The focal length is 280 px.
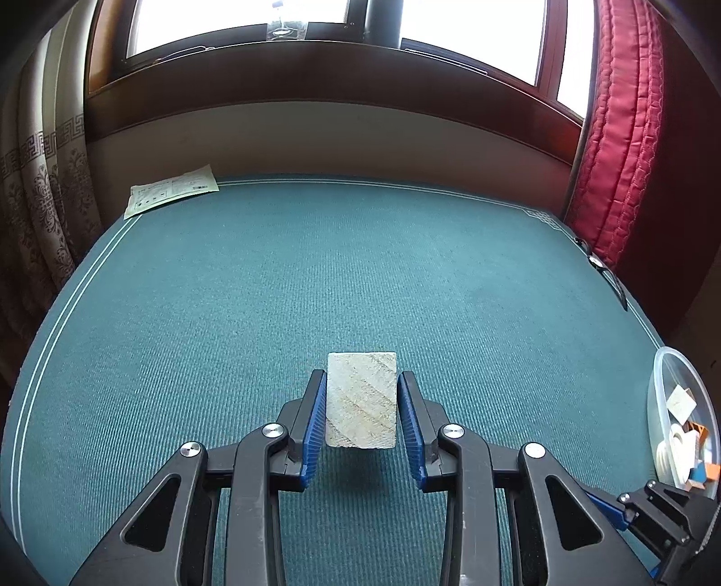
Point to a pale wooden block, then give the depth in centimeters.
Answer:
[362,399], 10.9 centimeters

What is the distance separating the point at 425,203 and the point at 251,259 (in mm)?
255

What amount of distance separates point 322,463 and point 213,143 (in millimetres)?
488

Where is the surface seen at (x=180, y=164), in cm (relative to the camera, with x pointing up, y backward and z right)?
(24.9, -37.2, -32.2)

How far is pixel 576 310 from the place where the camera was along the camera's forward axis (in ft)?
0.801

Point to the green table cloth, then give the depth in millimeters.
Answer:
(316, 280), 221 millimeters

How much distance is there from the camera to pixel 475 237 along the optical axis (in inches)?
12.49

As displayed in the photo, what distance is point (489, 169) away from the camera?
46.2cm

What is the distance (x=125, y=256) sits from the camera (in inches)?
8.31

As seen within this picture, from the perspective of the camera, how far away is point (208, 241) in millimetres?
242

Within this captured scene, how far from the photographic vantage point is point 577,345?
0.204 metres

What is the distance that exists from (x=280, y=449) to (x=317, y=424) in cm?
1.8

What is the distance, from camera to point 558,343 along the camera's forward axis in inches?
8.02

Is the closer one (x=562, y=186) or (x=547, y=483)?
(x=547, y=483)

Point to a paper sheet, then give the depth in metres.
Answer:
[169, 194], 0.301 metres

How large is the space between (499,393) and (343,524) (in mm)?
127

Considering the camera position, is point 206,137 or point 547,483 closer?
point 547,483

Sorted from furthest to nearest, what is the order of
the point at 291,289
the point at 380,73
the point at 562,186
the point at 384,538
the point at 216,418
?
the point at 562,186 > the point at 380,73 > the point at 291,289 > the point at 216,418 > the point at 384,538

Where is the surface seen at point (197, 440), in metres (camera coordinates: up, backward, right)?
(-0.073, -0.117, -0.088)

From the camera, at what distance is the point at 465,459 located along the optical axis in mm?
65
